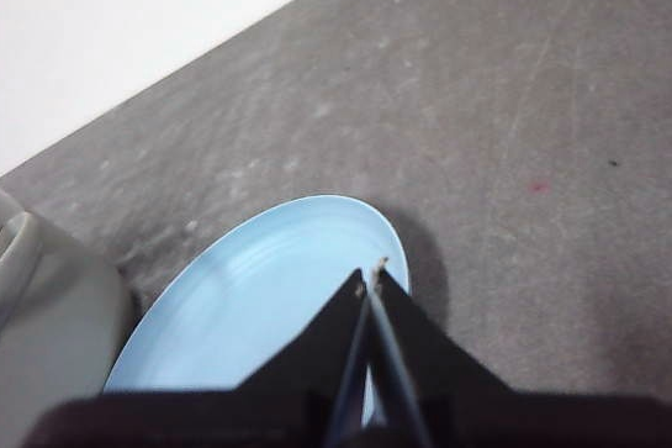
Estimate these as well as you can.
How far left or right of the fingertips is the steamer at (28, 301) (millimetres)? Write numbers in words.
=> One hundred eighty-one millimetres left.
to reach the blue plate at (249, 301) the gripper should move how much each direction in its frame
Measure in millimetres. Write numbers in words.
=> Seventy-five millimetres left, one hundred twenty-seven millimetres down, one hundred eighty-one millimetres forward.
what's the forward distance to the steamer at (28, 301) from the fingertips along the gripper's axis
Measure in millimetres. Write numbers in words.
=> One hundred thirty-eight millimetres.
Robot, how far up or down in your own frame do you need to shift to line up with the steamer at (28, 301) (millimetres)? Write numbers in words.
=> Ninety-seven millimetres down.
